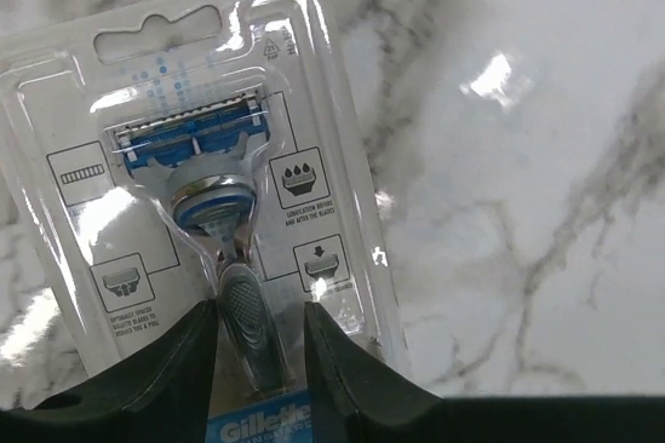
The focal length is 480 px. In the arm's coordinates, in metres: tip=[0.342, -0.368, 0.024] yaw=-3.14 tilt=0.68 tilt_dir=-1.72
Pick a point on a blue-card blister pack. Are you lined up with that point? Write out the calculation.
Blue-card blister pack: pixel (173, 134)
Going straight down, the gripper lands at: (260, 312)
Offset right in the picture ≈ -0.024 m
Offset up in the picture ≈ 0.054 m
Picture right, in the arm's axes = (cos(yaw), sin(yaw)) = (cos(-3.14), sin(-3.14)) = (-1.000, -0.002)
Picture up, in the arm's axes = (-sin(yaw), cos(yaw)) = (0.002, -1.000)
Move = offset right * picture right + offset up * picture up = -0.024 * (-1.000, -0.002) + 0.054 * (0.002, -1.000) = (0.024, -0.054) m
Target = tip + move = (0.342, -0.368) + (0.024, -0.054) = (0.366, -0.422) m
Length of the move = sqrt(0.024^2 + (-0.054)^2) = 0.059 m
Lined up (within 0.02 m)? 0.059 >= 0.02, so no
